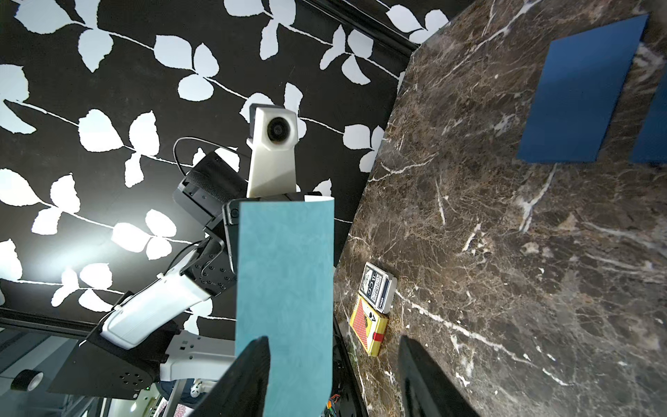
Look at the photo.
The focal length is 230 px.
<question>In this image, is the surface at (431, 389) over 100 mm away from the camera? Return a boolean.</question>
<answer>false</answer>
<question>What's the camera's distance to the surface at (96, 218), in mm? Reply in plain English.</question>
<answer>The surface at (96, 218) appears at a camera distance of 633 mm.</answer>
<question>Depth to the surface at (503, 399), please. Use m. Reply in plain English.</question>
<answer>Relative to the camera, the surface at (503, 399) sits at a depth of 0.219 m.</answer>
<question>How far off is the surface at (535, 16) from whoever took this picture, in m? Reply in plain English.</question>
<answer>Looking through the camera, the surface at (535, 16) is about 0.305 m away.</answer>
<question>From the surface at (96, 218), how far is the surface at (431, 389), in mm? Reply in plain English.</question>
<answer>The surface at (431, 389) lies at a distance from the surface at (96, 218) of about 875 mm.</answer>
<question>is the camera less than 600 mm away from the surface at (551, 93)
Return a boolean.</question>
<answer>true</answer>
